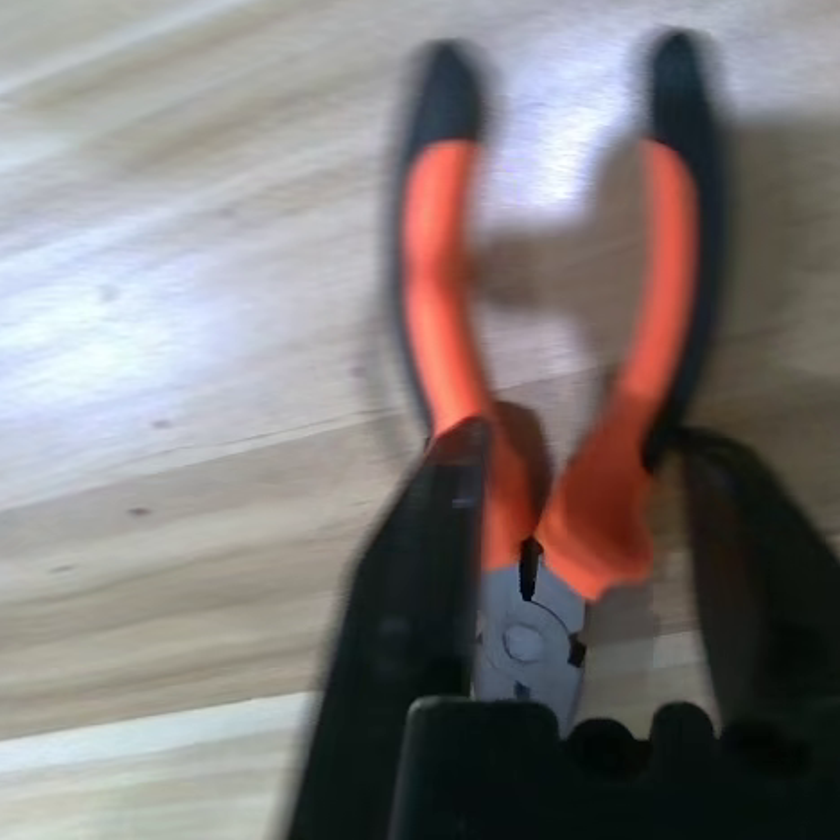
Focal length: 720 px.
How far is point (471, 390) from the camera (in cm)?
11.7
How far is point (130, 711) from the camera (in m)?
0.164
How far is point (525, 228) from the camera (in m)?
0.124
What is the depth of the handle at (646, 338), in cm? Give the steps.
Actual span: about 8.2 cm
Edges: (583, 597), (707, 91)
Span in pixels = sqrt((707 - 583)^2 + (597 - 91)^2) = 521 px
Depth = focal length * actual span / span in pixels = 720 * 8.2 / 521 = 11.3 cm
